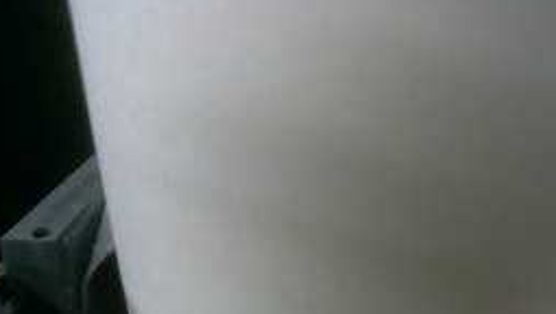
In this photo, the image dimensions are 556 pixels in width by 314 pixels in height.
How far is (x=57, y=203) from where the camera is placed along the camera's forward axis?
2.97 inches

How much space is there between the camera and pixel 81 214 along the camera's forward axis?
0.07 m

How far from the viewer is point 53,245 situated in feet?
0.22

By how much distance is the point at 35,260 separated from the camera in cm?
6.7

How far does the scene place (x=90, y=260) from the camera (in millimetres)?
73

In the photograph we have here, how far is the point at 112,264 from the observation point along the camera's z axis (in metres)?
0.07

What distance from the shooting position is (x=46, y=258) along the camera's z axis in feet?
0.22
